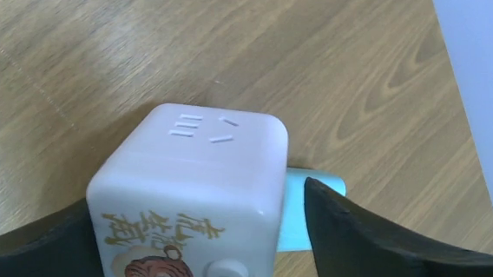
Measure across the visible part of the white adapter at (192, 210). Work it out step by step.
True size ≈ 5.5 cm
Edges: (87, 194), (279, 224)
Size in the image = √((279 - 87)² + (224 - 194)²) = 194 px
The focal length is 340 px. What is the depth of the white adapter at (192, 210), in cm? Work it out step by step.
Depth = focal length × true size / size in the image = 340 × 5.5 / 194 = 9.6 cm
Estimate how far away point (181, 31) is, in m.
0.16
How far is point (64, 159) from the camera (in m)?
0.14
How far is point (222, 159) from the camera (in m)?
0.11
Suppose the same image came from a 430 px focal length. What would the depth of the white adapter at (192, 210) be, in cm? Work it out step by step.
Depth = focal length × true size / size in the image = 430 × 5.5 / 194 = 12.2 cm
